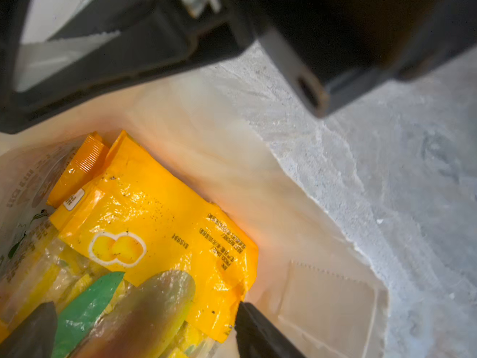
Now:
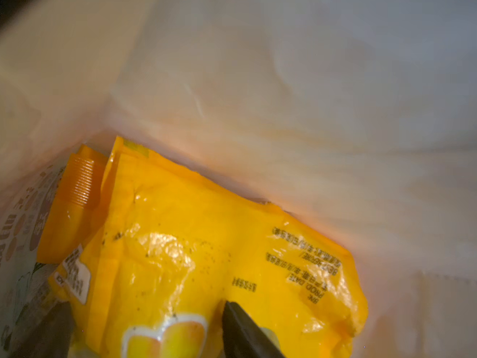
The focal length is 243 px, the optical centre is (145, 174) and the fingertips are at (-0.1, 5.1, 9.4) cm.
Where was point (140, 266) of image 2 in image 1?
[116, 199]
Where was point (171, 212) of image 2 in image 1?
[145, 178]
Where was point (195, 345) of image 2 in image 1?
[134, 253]
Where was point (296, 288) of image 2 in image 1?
[215, 257]
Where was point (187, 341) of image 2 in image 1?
[129, 247]
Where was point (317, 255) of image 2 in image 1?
[232, 238]
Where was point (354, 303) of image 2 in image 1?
[247, 273]
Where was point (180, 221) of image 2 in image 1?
[148, 184]
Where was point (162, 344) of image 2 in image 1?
[115, 242]
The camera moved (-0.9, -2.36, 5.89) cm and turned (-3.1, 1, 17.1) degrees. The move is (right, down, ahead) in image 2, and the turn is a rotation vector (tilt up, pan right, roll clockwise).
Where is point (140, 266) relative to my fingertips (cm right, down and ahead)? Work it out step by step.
Match in image 1: (116, 199)
Lens distortion: small
Without the rotation = (116, 199) rotated by (3.1, -1, -17.1) degrees = (119, 194)
Parallax in y = 194 - 266 = -72 px
Pixels from centre = 194 - 174 = 20 px
Depth = (focal length * move down - pixels from centre * move ahead) / parallax = (243 * (-2.36) - 20 * 5.89) / (-72) = (-573.48 - 117.8) / (-72) = -691.28 / (-72) = 9.6 cm
Right of the camera ≈ -0.2 cm
Down from the camera ≈ 3.4 cm
From the fingertips = (right, down, depth) - fingertips = (-0.2, 3.4, 9.6) - (-0.1, 5.1, 9.4) = (-0.1, -1.7, 0.2) cm
Between the fingers? maybe
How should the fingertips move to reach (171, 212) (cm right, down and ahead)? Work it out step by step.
Match in image 1: (145, 178)
Lens distortion: small
Without the rotation = (145, 178) rotated by (3.1, -1, -17.1) degrees = (140, 165)
Parallax in y = 165 - 212 = -47 px
Pixels from centre = 165 - 174 = -9 px
Depth = (focal length * move down - pixels from centre * move ahead) / parallax = (243 * (-2.36) - (-9) * 5.89) / (-47) = (-573.48 - (-53.01)) / (-47) = -520.47 / (-47) = 11.1 cm
Right of the camera = (x - centre x) * depth / focal length = (171 - 145) * 11.1 / 243 = 1.2 cm
Down from the camera = (y - centre y) * depth / focal length = (212 - 174) * 11.1 / 243 = 1.7 cm
From the fingertips = (right, down, depth) - fingertips = (1.2, 1.7, 11.1) - (-0.1, 5.1, 9.4) = (1.3, -3.4, 1.7) cm
Between the fingers? no
